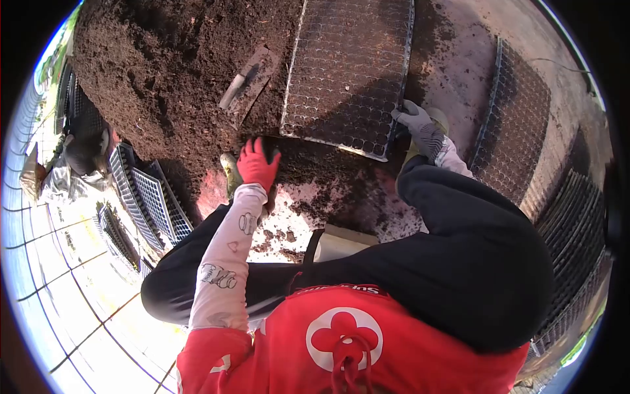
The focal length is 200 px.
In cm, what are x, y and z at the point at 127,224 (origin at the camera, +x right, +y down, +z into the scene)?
(-140.8, 12.4, 105.1)

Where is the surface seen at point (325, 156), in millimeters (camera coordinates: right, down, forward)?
(36, -130, 495)

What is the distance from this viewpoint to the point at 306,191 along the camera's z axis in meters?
0.585

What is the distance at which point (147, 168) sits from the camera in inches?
24.46

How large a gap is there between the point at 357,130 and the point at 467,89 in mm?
344

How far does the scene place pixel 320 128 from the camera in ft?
1.514

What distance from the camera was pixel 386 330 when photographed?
6.31 inches

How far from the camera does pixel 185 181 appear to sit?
65.6cm

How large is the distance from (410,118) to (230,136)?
494 mm

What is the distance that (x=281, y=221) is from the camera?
65.6 centimetres

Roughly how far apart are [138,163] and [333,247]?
878 mm

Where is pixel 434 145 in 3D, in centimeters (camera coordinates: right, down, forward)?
(23.3, -11.9, 31.5)

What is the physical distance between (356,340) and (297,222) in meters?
0.490

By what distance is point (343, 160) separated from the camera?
48.9cm

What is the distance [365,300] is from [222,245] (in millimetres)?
249

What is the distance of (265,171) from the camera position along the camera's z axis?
18.29 inches

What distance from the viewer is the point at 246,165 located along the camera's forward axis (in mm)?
470
